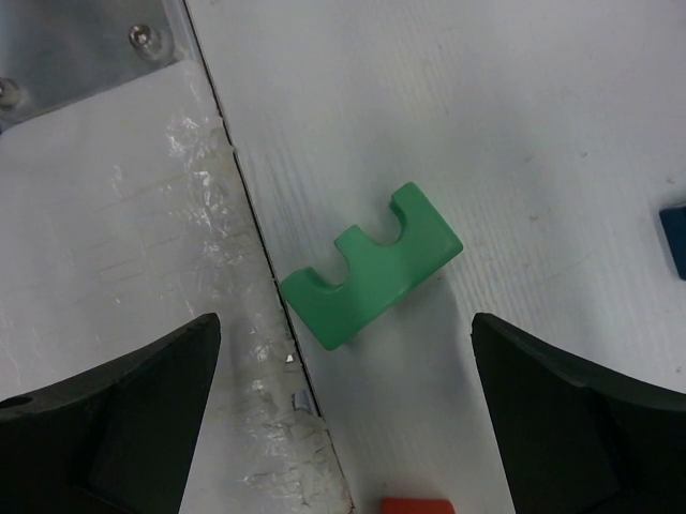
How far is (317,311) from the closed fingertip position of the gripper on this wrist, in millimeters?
11

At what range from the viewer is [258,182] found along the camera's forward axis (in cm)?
17.1

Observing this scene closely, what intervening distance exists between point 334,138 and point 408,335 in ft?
0.279

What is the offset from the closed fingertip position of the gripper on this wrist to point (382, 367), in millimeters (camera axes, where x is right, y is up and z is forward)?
(14, -25, 23)

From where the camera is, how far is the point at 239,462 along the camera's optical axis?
169 mm

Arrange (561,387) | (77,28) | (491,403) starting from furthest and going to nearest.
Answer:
(77,28) → (491,403) → (561,387)

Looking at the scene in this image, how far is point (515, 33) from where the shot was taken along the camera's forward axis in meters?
0.166

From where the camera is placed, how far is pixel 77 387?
0.084m

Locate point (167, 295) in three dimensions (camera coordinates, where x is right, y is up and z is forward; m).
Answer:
(-0.074, -0.013, 0.170)

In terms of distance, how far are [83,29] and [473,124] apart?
0.161m

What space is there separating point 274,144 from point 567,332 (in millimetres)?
141

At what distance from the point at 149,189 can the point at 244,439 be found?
0.355ft

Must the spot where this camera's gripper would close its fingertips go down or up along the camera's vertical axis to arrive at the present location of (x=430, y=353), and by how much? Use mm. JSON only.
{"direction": "down", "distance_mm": 19}

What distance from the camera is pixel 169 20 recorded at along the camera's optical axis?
6.60 inches

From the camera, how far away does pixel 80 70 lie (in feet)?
0.549

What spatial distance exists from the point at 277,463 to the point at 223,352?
1.95 inches

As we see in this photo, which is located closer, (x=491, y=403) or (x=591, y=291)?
(x=491, y=403)

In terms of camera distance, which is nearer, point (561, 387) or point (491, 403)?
point (561, 387)

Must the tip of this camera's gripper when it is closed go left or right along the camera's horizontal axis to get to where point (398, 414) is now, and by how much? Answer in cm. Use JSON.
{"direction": "right", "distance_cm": 2.1}

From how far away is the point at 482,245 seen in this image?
16.9 centimetres

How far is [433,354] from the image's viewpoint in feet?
0.561

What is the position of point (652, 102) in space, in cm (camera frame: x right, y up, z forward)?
(11.9, 6.4, 16.5)

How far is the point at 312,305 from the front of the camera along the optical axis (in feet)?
0.478

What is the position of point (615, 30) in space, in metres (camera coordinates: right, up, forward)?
(0.105, 0.092, 0.165)

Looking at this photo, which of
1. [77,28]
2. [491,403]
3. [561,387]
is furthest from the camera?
[77,28]
